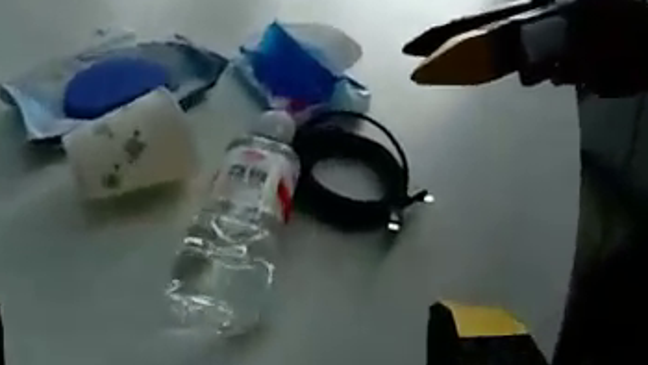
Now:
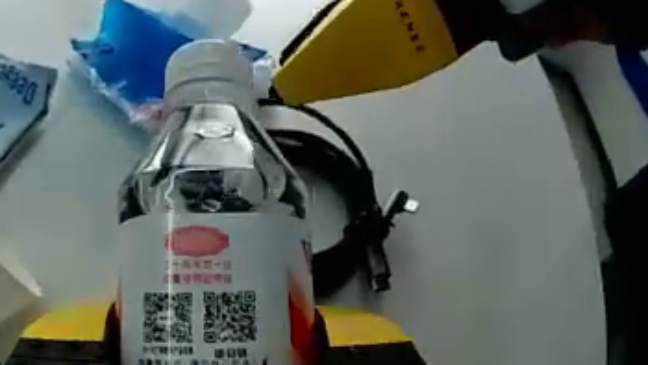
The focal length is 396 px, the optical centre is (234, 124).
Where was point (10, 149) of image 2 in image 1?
[186, 98]
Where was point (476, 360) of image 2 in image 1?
[444, 308]
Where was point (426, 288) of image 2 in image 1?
[424, 251]
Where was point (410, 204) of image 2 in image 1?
[428, 198]
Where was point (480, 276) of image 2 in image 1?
[463, 261]
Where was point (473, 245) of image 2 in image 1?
[465, 241]
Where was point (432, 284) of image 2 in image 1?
[429, 251]
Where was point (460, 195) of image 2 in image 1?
[467, 211]
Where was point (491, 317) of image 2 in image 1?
[463, 288]
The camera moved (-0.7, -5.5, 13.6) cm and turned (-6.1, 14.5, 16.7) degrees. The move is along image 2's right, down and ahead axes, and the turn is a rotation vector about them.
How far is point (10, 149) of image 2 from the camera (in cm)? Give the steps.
In image 1: (186, 98)
Lens distortion: too large to triangulate
Depth by eye ≈ 22.7 cm
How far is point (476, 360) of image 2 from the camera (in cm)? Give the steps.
In image 1: (444, 308)
Lens distortion: too large to triangulate
Depth by eye ≈ 14.7 cm
